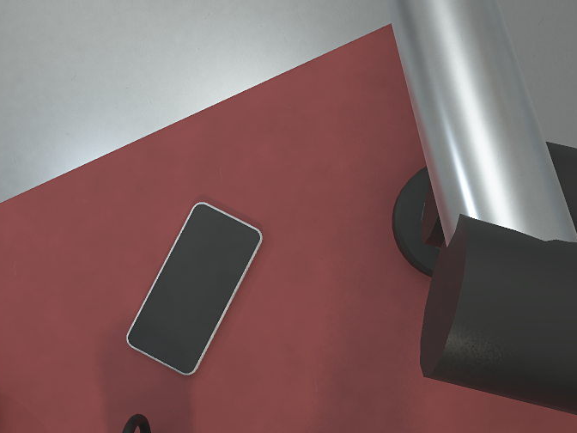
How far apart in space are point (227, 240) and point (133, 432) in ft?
0.652

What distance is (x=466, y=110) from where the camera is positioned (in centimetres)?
36.9

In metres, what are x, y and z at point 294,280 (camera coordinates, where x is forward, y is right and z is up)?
(0.658, 0.006, -0.064)

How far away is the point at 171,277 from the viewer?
65.6 centimetres

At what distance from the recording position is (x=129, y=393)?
25.77 inches

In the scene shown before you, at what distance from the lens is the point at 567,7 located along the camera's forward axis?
1470 millimetres

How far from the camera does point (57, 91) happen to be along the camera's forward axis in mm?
1504

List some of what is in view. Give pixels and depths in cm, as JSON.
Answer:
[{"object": "phone", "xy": [194, 288], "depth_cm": 65.4}]

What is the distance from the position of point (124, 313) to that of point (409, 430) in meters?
0.303

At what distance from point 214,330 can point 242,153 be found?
0.591ft

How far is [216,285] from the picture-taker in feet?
2.142

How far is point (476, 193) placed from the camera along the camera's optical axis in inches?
13.82

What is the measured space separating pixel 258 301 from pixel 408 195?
18.0cm

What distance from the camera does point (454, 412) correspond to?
63.9cm

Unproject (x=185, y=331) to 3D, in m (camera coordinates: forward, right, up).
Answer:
(0.650, -0.102, -0.113)
